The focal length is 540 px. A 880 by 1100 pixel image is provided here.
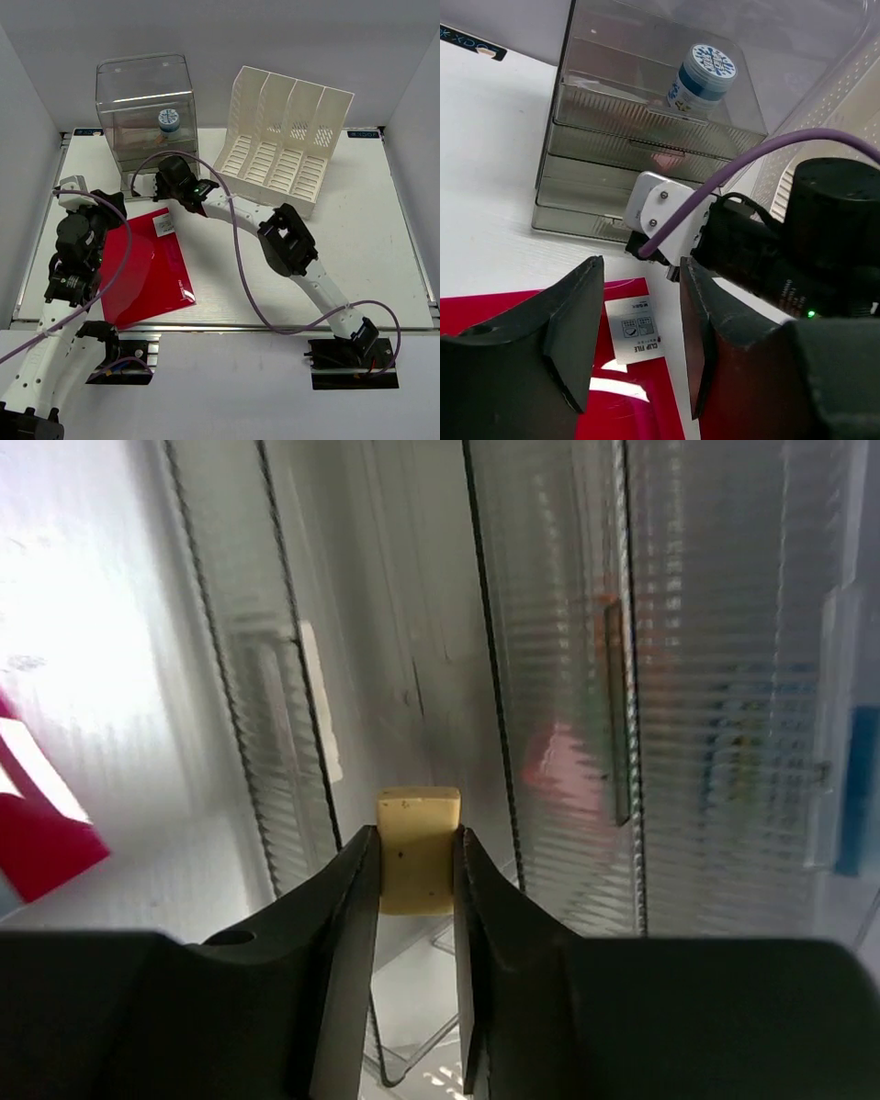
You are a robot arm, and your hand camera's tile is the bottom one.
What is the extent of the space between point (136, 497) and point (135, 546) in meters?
0.013

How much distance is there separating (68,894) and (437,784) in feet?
0.500

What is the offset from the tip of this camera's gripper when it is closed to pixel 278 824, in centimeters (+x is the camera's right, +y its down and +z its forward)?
(-5.4, 0.1, 5.0)

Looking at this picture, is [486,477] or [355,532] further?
[355,532]

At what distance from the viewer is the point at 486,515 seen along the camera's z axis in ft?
0.567

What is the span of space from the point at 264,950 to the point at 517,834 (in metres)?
0.159

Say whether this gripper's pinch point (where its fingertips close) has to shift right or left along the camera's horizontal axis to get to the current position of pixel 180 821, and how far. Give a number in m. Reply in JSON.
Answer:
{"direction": "left", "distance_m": 0.077}

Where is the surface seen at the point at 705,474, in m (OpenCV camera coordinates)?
(0.064, -0.074, 0.130)

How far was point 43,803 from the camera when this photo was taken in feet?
0.452

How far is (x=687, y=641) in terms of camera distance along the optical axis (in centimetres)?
14.7

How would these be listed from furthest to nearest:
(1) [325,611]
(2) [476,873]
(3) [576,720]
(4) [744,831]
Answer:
1. (1) [325,611]
2. (3) [576,720]
3. (4) [744,831]
4. (2) [476,873]

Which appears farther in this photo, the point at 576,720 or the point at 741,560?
the point at 576,720

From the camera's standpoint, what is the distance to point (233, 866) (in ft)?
0.618

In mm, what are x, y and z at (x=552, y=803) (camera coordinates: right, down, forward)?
(41, 9, 200)

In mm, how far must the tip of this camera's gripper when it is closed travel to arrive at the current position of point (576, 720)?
70

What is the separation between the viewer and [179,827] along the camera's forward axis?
173 mm

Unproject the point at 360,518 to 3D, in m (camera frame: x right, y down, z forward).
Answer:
(-0.031, -0.101, 0.208)

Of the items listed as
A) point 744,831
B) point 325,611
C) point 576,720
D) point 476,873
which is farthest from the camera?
point 325,611

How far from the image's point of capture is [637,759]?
0.170 metres

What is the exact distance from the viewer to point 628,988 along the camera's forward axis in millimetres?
32

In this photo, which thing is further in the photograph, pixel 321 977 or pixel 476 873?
pixel 476 873

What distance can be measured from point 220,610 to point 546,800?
0.130m

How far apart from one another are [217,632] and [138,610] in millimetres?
24

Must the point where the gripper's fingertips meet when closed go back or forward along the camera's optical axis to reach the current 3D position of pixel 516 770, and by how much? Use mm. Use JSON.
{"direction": "forward", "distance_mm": 55}

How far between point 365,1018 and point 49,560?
5.55 inches

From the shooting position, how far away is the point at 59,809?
14.1 centimetres

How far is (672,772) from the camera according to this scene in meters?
0.164
